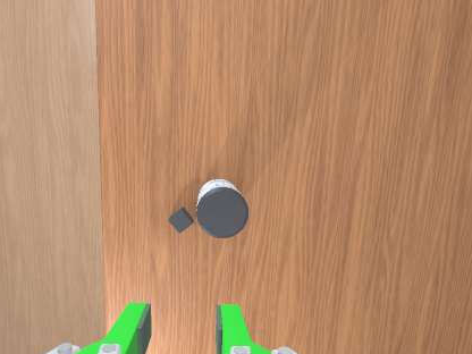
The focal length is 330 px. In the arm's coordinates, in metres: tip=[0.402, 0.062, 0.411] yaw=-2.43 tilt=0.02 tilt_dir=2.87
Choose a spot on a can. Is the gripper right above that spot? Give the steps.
Can: at (221, 209)
Where the gripper would land: (197, 198)
Gap right in the picture ~ 0.032 m
Gap up in the picture ~ 0.005 m (as if seen from straight overhead; perspective puts the point's pixel below the landing spot)
Picture right, in the arm's axes = (cos(yaw), sin(yaw)) = (cos(-2.43), sin(-2.43)) = (-0.757, -0.653)
Picture up, in the arm's axes = (-sin(yaw), cos(yaw)) = (0.653, -0.757)
Move = gap right * picture right + gap up * picture up = 0.032 * (-0.757, -0.653) + 0.005 * (0.653, -0.757) = (-0.021, -0.025) m
Target = tip + move = (0.402, 0.062) + (-0.021, -0.025) = (0.381, 0.037) m
Distance to move = sqrt((-0.021)**2 + (-0.025)**2) = 0.033 m
Lined up (within 0.02 m)? 0.033 >= 0.02, so no
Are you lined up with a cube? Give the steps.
Cube: at (180, 220)
Where the gripper would land: (197, 198)
Gap right in the picture ~ -0.025 m
Gap up in the picture ~ -0.031 m
Picture right, in the arm's axes = (cos(yaw), sin(yaw)) = (cos(-2.43), sin(-2.43)) = (-0.757, -0.653)
Picture up, in the arm's axes = (-sin(yaw), cos(yaw)) = (0.653, -0.757)
Move = gap right * picture right + gap up * picture up = -0.025 * (-0.757, -0.653) + (-0.031) * (0.653, -0.757) = (-0.001, 0.040) m
Target = tip + move = (0.402, 0.062) + (-0.001, 0.040) = (0.401, 0.102) m
Distance to move = sqrt((-0.001)**2 + 0.040**2) = 0.040 m
Lined up (within 0.02 m)? 0.040 >= 0.02, so no
